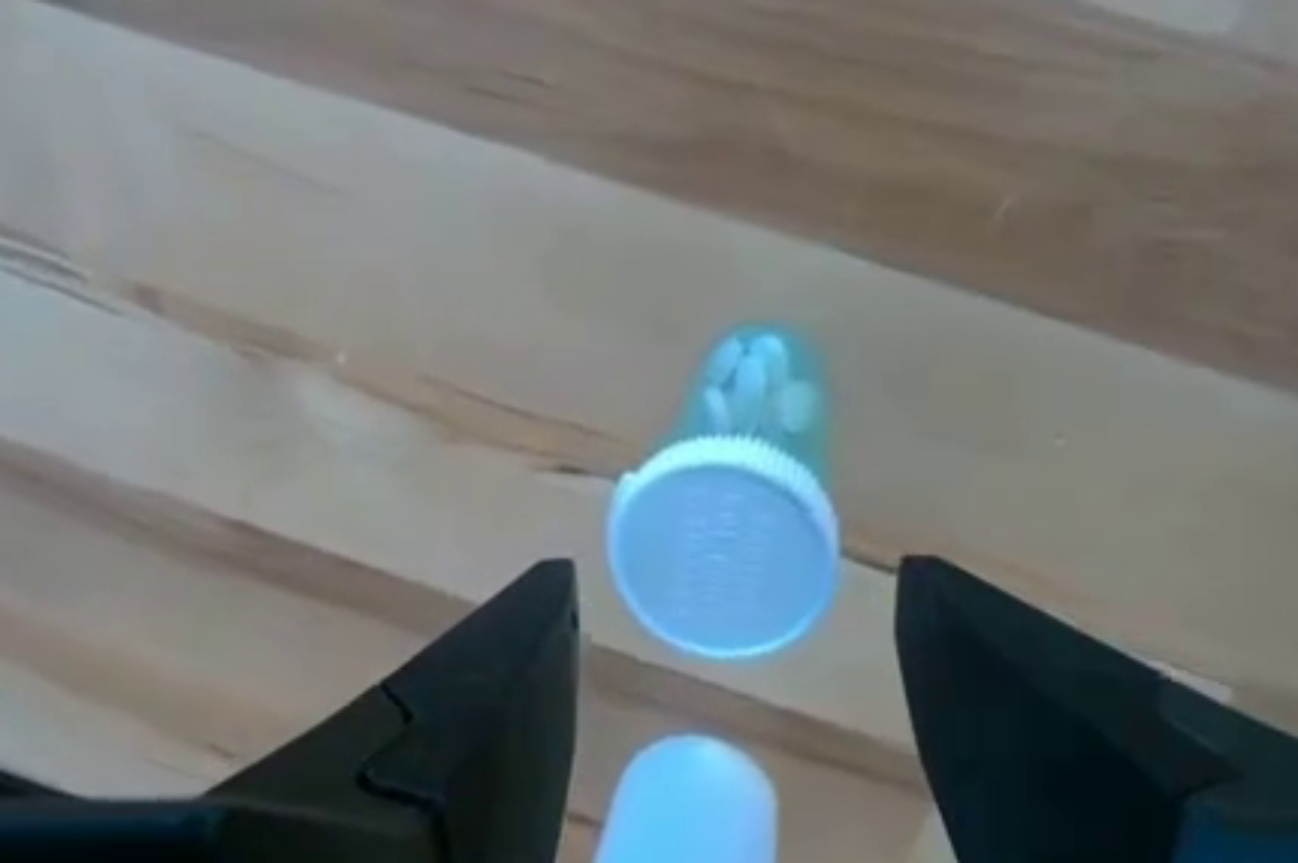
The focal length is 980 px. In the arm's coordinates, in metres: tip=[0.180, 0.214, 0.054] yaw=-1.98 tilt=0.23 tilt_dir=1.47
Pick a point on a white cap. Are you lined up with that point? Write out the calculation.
White cap: at (722, 532)
Going straight down, the gripper lands at: (753, 594)
Gap right in the picture ≈ -0.004 m
Gap up in the picture ≈ 0.008 m
Picture right, in the arm's axes = (cos(yaw), sin(yaw)) = (cos(-1.98), sin(-1.98)) = (-0.398, -0.917)
Picture up, in the arm's axes = (-sin(yaw), cos(yaw)) = (0.917, -0.398)
Move = gap right × picture right + gap up × picture up = -0.004 × (-0.398, -0.917) + 0.008 × (0.917, -0.398) = (0.009, 0.000) m
Goal = tip + move = (0.180, 0.214) + (0.009, 0.000) = (0.189, 0.214) m
Distance to move = √(0.009² + 0.000²) = 0.009 m
Lined up (within 0.02 m)? 0.009 < 0.02, so yes
